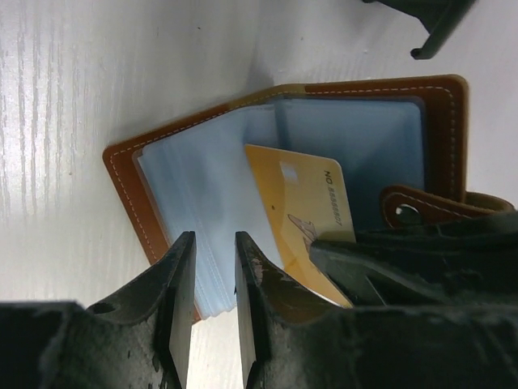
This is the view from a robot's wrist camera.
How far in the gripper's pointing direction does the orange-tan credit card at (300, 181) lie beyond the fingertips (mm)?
Roughly 13 mm.
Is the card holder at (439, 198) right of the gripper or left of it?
Right for the card holder at (439, 198).
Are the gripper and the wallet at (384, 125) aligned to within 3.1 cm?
No.
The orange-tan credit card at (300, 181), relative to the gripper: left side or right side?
That's right.
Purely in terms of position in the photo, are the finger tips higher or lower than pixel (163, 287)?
In the photo, the finger tips appear higher than pixel (163, 287).
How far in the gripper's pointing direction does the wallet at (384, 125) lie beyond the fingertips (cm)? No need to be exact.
Looks like 1 cm.
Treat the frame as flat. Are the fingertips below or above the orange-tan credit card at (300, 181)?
In the frame, the fingertips are below the orange-tan credit card at (300, 181).
